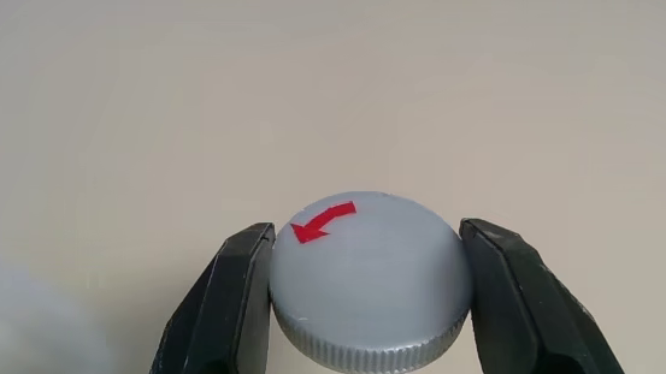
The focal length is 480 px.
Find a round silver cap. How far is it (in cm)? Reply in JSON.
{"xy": [370, 280], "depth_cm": 10.9}
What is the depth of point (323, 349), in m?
0.100
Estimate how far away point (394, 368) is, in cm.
10.1
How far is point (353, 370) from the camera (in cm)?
10.1
